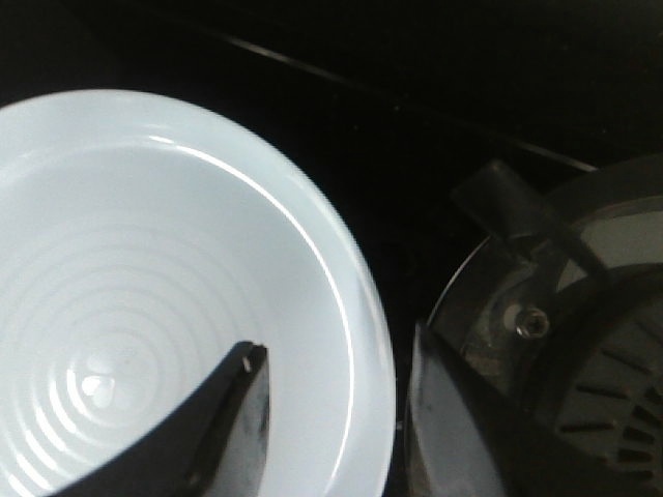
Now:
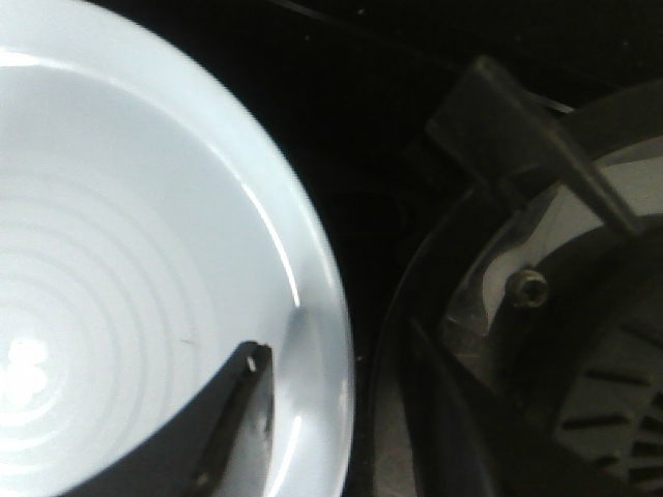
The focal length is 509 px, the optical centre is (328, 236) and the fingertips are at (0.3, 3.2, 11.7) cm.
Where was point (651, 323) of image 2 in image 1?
[626, 349]
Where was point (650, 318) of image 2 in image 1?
[625, 345]
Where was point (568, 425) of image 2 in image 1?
[565, 429]
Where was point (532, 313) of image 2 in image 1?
[538, 343]
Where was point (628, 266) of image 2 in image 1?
[608, 305]
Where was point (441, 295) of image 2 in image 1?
[464, 327]
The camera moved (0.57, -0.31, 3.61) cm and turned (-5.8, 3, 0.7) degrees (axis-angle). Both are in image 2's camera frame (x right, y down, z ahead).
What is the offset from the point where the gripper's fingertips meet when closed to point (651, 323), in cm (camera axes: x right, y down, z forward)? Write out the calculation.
In image 1: (626, 349)
Lens distortion: small
Without the rotation = (626, 349) rotated by (5.8, -3, -0.7) degrees = (588, 290)
Disparity in x = 588 - 651 = -63 px
Pixels from centre = 588 - 328 = 260 px
Depth = (focal length * move right - pixels from centre * move ahead) / disparity = (509 * 0.57 - 260 * 3.61) / (-63) = (290.13 - 938.6) / (-63) = -648.47 / (-63) = 10.3 cm
Right of the camera = (x - centre x) * depth / focal length = (651 - 328) * 10.3 / 509 = 6.5 cm
Down from the camera = (y - centre y) * depth / focal length = (323 - 236) * 10.3 / 509 = 1.8 cm
Offset = (right, down, depth) - fingertips = (6.5, 1.8, 10.3) - (0.3, 3.2, 11.7) = (6.2, -1.4, -1.4) cm
Between the fingers? no
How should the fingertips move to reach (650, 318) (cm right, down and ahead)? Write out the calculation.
In image 1: (625, 345)
Lens distortion: small
Without the rotation = (625, 345) rotated by (5.8, -3, -0.7) degrees = (587, 286)
Disparity in x = 587 - 650 = -63 px
Pixels from centre = 587 - 328 = 259 px
Depth = (focal length * move right - pixels from centre * move ahead) / disparity = (509 * 0.57 - 259 * 3.61) / (-63) = (290.13 - 934.99) / (-63) = -644.86 / (-63) = 10.2 cm
Right of the camera = (x - centre x) * depth / focal length = (650 - 328) * 10.2 / 509 = 6.5 cm
Down from the camera = (y - centre y) * depth / focal length = (318 - 236) * 10.2 / 509 = 1.6 cm
Offset = (right, down, depth) - fingertips = (6.5, 1.6, 10.2) - (0.3, 3.2, 11.7) = (6.2, -1.6, -1.5) cm
Between the fingers? no
